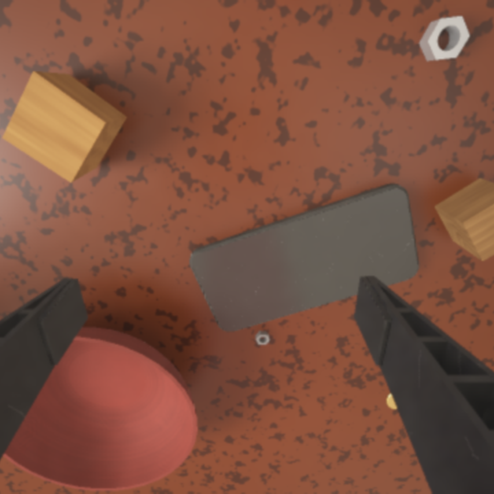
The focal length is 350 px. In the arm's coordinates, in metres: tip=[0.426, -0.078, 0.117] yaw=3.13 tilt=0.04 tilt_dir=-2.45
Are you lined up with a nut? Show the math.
Nut: at (260, 335)
Going straight down, the gripper lands at: (225, 195)
Error right in the image ≈ 0.024 m
Error up in the image ≈ -0.114 m
Image right, in the arm's axes = (cos(yaw), sin(yaw)) = (cos(3.13), sin(3.13)) = (-1.000, 0.012)
Image up, in the arm's axes = (-sin(yaw), cos(yaw)) = (-0.012, -1.000)
Move = error right · image right + error up · image up = 0.024 · (-1.000, 0.012) + (-0.114) · (-0.012, -1.000) = (-0.023, 0.114) m
Target = tip + move = (0.426, -0.078) + (-0.023, 0.114) = (0.403, 0.036) m
Length of the move = √((-0.023)² + 0.114²) = 0.116 m
Lined up (within 0.02 m)? 0.116 ≥ 0.02, so no
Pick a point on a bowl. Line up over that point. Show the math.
Bowl: at (107, 416)
Going straight down, the gripper lands at: (225, 195)
Error right in the image ≈ -0.114 m
Error up in the image ≈ -0.202 m
Image right, in the arm's axes = (cos(yaw), sin(yaw)) = (cos(3.13), sin(3.13)) = (-1.000, 0.012)
Image up, in the arm's axes = (-sin(yaw), cos(yaw)) = (-0.012, -1.000)
Move = error right · image right + error up · image up = -0.114 · (-1.000, 0.012) + (-0.202) · (-0.012, -1.000) = (0.116, 0.201) m
Target = tip + move = (0.426, -0.078) + (0.116, 0.201) = (0.542, 0.123) m
Length of the move = √(0.116² + 0.201²) = 0.232 m
Already lined up (within 0.02 m)? 0.232 ≥ 0.02, so no
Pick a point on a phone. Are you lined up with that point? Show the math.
Phone: at (308, 258)
Going straight down, the gripper lands at: (225, 195)
Error right in the image ≈ 0.058 m
Error up in the image ≈ -0.044 m
Image right, in the arm's axes = (cos(yaw), sin(yaw)) = (cos(3.13), sin(3.13)) = (-1.000, 0.012)
Image up, in the arm's axes = (-sin(yaw), cos(yaw)) = (-0.012, -1.000)
Move = error right · image right + error up · image up = 0.058 · (-1.000, 0.012) + (-0.044) · (-0.012, -1.000) = (-0.057, 0.045) m
Target = tip + move = (0.426, -0.078) + (-0.057, 0.045) = (0.369, -0.033) m
Length of the move = √((-0.057)² + 0.045²) = 0.073 m
Lined up (within 0.02 m)? 0.073 ≥ 0.02, so no
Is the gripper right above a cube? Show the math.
Cube: at (63, 124)
Going straight down, the gripper lands at: (225, 195)
Error right in the image ≈ -0.081 m
Error up in the image ≈ 0.051 m
Image right, in the arm's axes = (cos(yaw), sin(yaw)) = (cos(3.13), sin(3.13)) = (-1.000, 0.012)
Image up, in the arm's axes = (-sin(yaw), cos(yaw)) = (-0.012, -1.000)
Move = error right · image right + error up · image up = -0.081 · (-1.000, 0.012) + 0.051 · (-0.012, -1.000) = (0.080, -0.052) m
Target = tip + move = (0.426, -0.078) + (0.080, -0.052) = (0.506, -0.130) m
Length of the move = √(0.080² + (-0.052)²) = 0.095 m
Lined up (within 0.02 m)? 0.095 ≥ 0.02, so no
